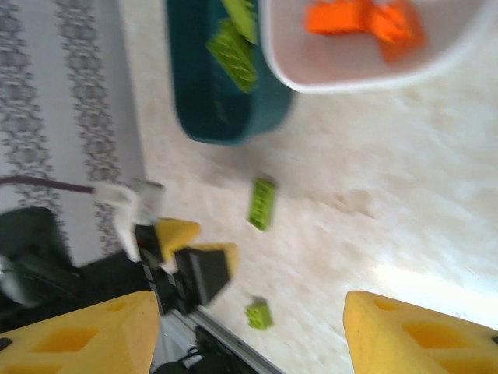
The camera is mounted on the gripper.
I need the distance between the fingertips and the teal container at column 216, row 114. Answer in millimetres. Answer in a sentence. From the end effector fingertips to the teal container at column 216, row 114 it is 358 mm.
Along the gripper's forward direction, how far do the fingertips have left to the white container at column 315, row 64, in millimetres? Answer in a sentence. For the fingertips to be even with the white container at column 315, row 64, the arm must advance 234 mm.
What's the straight-line gap from fingertip to the orange lego at column 341, row 15, in millimetres? Answer in a sentence. The orange lego at column 341, row 15 is located 234 mm from the end effector's fingertips.
What is the two-direction offset between the gripper axis and the white container at column 315, row 64, in millimetres? Answer in a sentence. To aim the arm at the white container at column 315, row 64, jog it 62 mm right and 55 mm up.
